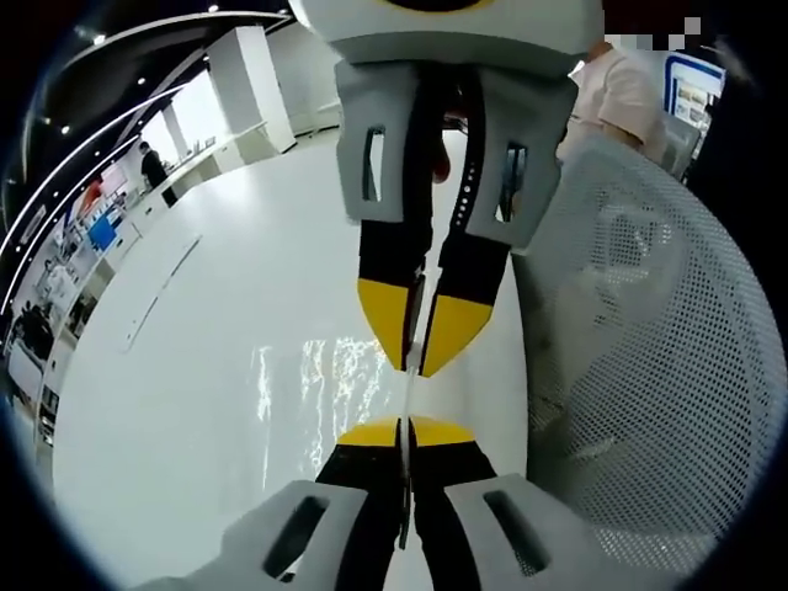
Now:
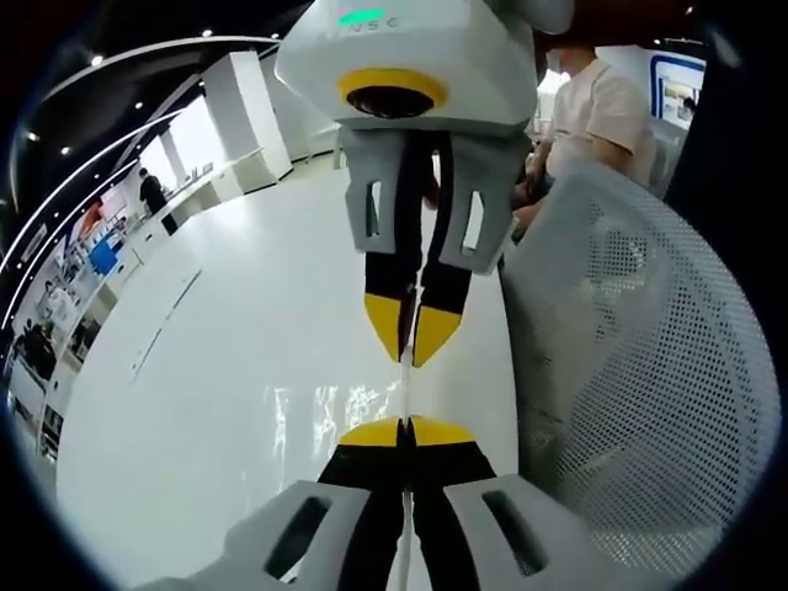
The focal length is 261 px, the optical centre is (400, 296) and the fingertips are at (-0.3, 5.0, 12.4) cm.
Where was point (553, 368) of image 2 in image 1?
[555, 353]
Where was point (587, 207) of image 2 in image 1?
[595, 193]
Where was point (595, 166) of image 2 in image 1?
[612, 144]
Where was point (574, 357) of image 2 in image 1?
[579, 342]
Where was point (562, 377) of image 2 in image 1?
[563, 362]
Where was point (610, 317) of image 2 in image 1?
[612, 308]
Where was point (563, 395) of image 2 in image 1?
[564, 380]
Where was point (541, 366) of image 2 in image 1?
[545, 351]
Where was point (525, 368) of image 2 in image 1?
[533, 355]
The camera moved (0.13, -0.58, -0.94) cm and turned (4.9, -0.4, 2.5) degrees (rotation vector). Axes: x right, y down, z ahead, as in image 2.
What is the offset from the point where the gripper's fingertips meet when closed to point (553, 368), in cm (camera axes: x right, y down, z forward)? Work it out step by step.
In image 1: (555, 353)
Lens distortion: too large to triangulate
Depth ≈ 17.9 cm
Right of the camera ≈ 12.4 cm
Down from the camera ≈ 5.9 cm
Offset = (right, down, depth) - fingertips = (12.4, 5.9, 17.9) - (-0.3, 5.0, 12.4) = (12.7, 0.9, 5.5) cm
Between the fingers? no
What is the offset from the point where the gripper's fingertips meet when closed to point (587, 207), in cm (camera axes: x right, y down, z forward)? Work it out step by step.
In image 1: (595, 193)
Lens distortion: too large to triangulate
Depth ≈ 16.4 cm
Right of the camera ≈ 15.4 cm
Down from the camera ≈ -7.3 cm
Offset = (right, down, depth) - fingertips = (15.4, -7.3, 16.4) - (-0.3, 5.0, 12.4) = (15.7, -12.3, 4.0) cm
Between the fingers? no
